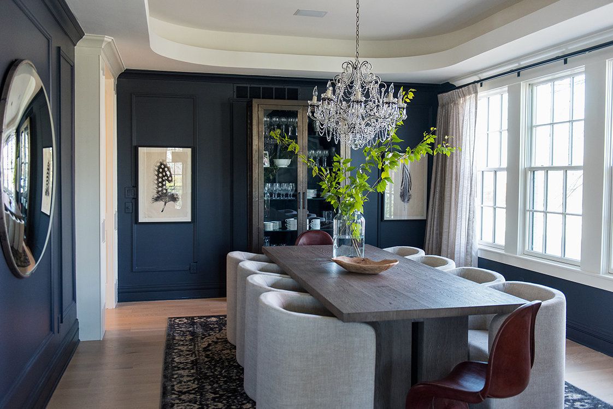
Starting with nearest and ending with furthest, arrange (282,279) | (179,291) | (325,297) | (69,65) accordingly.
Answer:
1. (325,297)
2. (282,279)
3. (69,65)
4. (179,291)

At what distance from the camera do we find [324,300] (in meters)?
2.56

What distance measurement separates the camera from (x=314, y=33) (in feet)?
17.9

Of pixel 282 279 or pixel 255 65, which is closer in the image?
pixel 282 279

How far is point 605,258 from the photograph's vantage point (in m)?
4.05

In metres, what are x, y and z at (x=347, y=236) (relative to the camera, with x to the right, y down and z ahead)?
(0.27, 0.22, 3.48)

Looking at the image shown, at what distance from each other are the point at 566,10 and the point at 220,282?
14.0ft

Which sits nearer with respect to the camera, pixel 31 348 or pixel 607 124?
pixel 31 348

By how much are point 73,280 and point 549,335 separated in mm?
3482

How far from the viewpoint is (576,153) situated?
14.4 ft

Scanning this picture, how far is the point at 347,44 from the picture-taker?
19.0 feet

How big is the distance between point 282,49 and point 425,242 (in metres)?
2.82

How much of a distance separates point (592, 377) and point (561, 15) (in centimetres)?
253

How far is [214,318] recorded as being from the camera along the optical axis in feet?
16.3

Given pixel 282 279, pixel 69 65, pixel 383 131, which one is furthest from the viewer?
pixel 383 131

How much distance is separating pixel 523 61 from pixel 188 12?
3133 millimetres

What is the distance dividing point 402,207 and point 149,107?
318 centimetres

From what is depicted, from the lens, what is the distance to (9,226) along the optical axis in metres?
2.35

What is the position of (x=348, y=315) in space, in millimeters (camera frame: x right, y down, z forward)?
(188, 495, 2297)

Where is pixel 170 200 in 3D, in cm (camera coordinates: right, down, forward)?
(-150, -4, 573)

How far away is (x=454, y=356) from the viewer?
276cm

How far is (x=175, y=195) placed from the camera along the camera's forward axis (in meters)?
5.74

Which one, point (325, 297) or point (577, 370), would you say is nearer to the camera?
point (325, 297)
